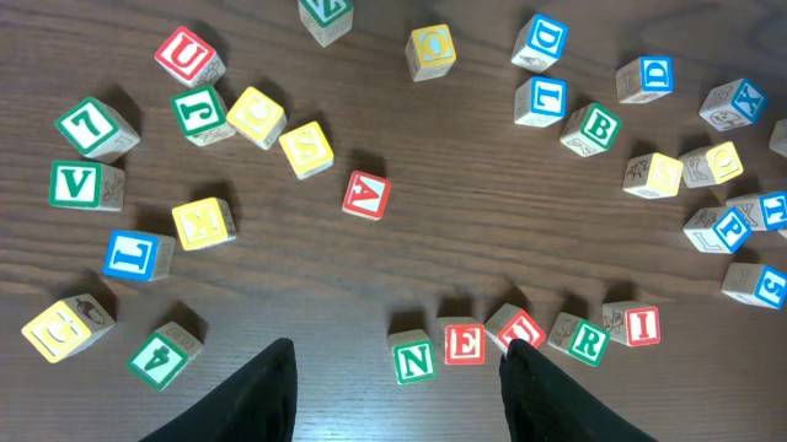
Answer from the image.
Without touching the camera, which way should the block at (64, 330) be moved sideways so that it's centred horizontally in the frame?
1. left 2. right
Answer: 2
The red-rimmed cube at (364, 197): which way does the block at (64, 330) have to move to get there, right or left?
1. right 2. left
Answer: 1
If the red-rimmed cube at (364, 197) is your reference, is the block at (64, 330) up or down in this image?
1. down 2. up
Answer: 1
